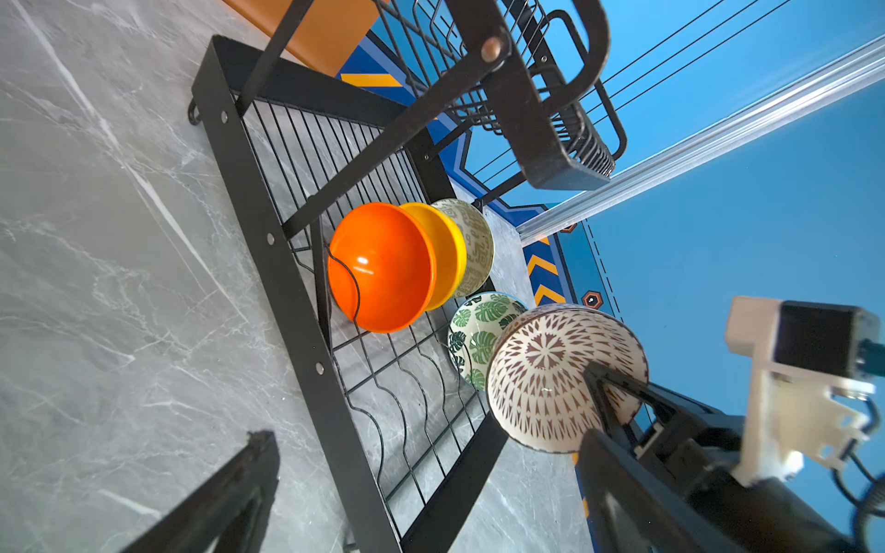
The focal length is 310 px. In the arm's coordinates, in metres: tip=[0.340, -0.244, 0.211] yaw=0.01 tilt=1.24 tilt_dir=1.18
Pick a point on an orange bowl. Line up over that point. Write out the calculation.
Orange bowl: at (382, 246)
Spot straight below the gripper: (208, 472)
Offset right in the picture ≈ 0.069 m
Offset up in the picture ≈ 0.178 m
Picture right, in the arm's axes = (cos(yaw), sin(yaw)) = (cos(0.01), sin(0.01)) = (1.000, 0.010)
Picture up, in the arm's axes = (-sin(yaw), cos(yaw)) = (-0.010, 1.000)
Move = offset right × picture right + offset up × picture up = 0.069 × (1.000, 0.010) + 0.178 × (-0.010, 1.000) = (0.067, 0.179) m
Goal = tip + move = (0.340, -0.244) + (0.067, 0.179) = (0.407, -0.065) m
Distance to move = √(0.067² + 0.179²) = 0.191 m
Lined up already (within 0.02 m)? 0.191 ≥ 0.02, so no
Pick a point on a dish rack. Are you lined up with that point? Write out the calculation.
Dish rack: at (318, 148)
Spot straight below the gripper: (208, 472)
Offset right in the picture ≈ 0.004 m
Offset up in the picture ≈ 0.309 m
Picture right, in the arm's axes = (cos(yaw), sin(yaw)) = (cos(0.01), sin(0.01)) = (1.000, 0.010)
Picture up, in the arm's axes = (-sin(yaw), cos(yaw)) = (-0.010, 1.000)
Move = offset right × picture right + offset up × picture up = 0.004 × (1.000, 0.010) + 0.309 × (-0.010, 1.000) = (0.001, 0.309) m
Goal = tip + move = (0.340, -0.244) + (0.001, 0.309) = (0.341, 0.065) m
Distance to move = √(0.001² + 0.309²) = 0.309 m
Lined up (within 0.02 m)? 0.309 ≥ 0.02, so no
